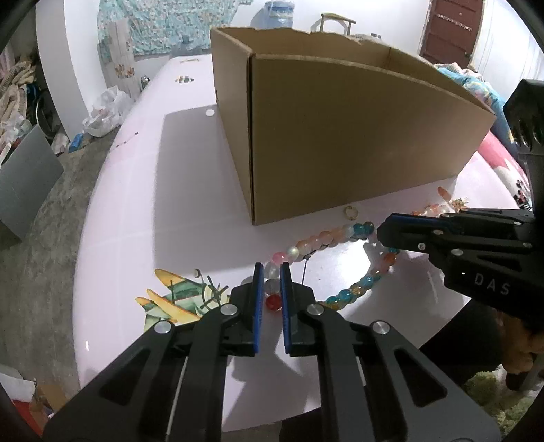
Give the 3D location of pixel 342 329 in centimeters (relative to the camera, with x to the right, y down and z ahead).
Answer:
(2.5, 3.8, 6.5)

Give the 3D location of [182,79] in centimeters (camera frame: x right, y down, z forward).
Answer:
(-18.1, -28.4, 33.3)

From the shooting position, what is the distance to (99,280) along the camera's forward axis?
0.118m

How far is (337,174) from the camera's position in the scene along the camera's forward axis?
0.135m

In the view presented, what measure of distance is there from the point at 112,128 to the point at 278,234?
1543mm

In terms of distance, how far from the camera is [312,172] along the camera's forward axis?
0.415 ft

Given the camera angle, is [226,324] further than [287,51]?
No

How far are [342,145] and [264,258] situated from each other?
0.290 feet

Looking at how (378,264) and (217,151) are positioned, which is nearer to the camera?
(378,264)

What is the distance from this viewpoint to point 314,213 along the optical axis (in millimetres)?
168

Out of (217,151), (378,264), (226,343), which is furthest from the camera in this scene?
(217,151)

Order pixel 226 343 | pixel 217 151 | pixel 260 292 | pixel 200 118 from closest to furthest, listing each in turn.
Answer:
pixel 226 343 < pixel 260 292 < pixel 217 151 < pixel 200 118

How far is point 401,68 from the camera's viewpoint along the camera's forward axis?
0.227 meters

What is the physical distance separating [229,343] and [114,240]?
13.9 cm

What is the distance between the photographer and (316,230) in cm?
15.9

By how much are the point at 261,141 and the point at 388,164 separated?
0.346 feet

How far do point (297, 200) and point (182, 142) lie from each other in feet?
0.494

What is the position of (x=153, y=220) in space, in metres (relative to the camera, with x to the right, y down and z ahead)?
(-0.096, 0.000, 0.152)

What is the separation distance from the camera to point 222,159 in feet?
0.642

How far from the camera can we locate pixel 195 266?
0.136 m

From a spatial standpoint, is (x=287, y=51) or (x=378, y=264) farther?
(x=287, y=51)

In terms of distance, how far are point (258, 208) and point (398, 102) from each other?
11.3 cm

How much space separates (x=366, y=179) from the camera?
0.151 m
